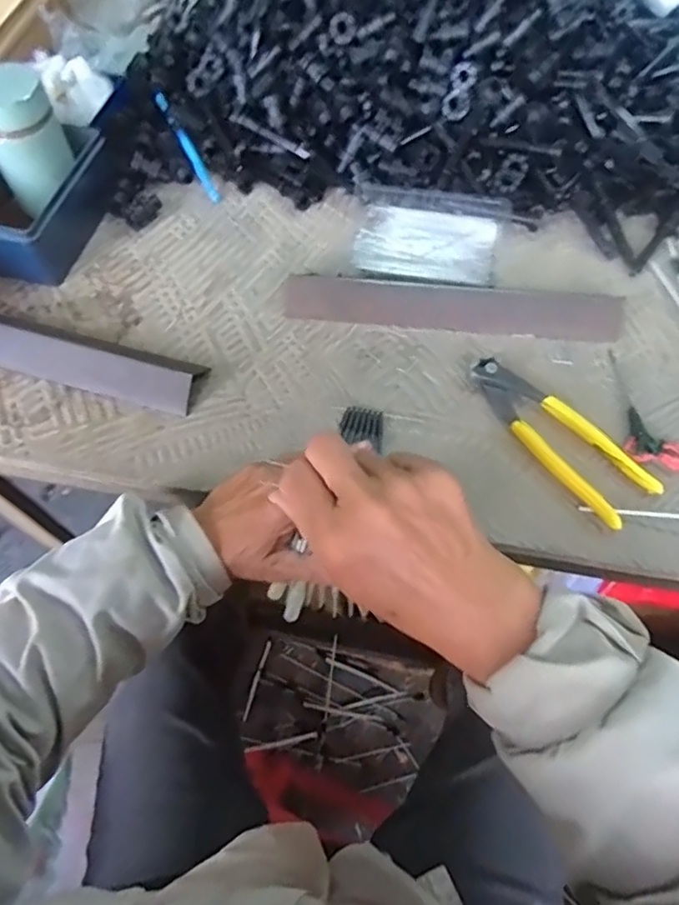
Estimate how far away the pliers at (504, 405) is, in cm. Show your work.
Edges: (470, 374), (620, 513)
True size parallel to the image plane ≈ 15.6 cm
Size in the image = √((620 − 470)² + (513 − 374)²) = 205 px
Focal length ≈ 610 px
Depth = focal length × true size / size in the image = 610 × 15.6 / 205 = 46.4 cm
